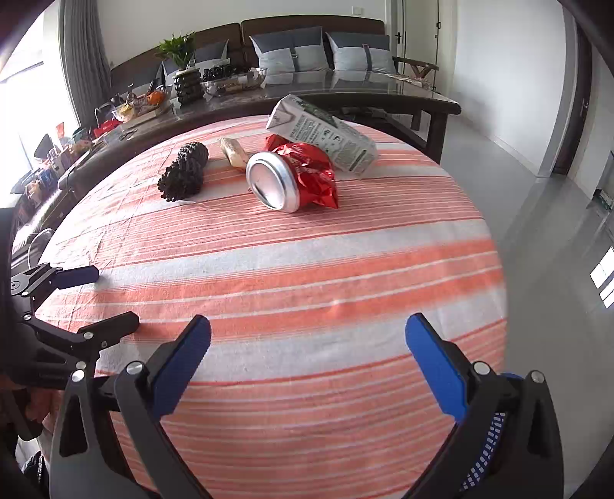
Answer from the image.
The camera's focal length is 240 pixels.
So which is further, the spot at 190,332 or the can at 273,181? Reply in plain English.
Of the spot at 190,332 and the can at 273,181, the more distant from the viewpoint is the can at 273,181.

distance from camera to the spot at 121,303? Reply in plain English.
The camera is separated from the spot at 121,303 by 16 cm.

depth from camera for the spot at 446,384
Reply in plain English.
From the viewpoint of this photo, the spot at 446,384 is 7 cm away.

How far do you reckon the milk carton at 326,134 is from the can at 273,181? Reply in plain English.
The real-world distance between the milk carton at 326,134 and the can at 273,181 is approximately 8 cm.

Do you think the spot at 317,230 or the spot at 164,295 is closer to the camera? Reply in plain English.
In the comparison between the spot at 317,230 and the spot at 164,295, the closer to the camera is the spot at 164,295.

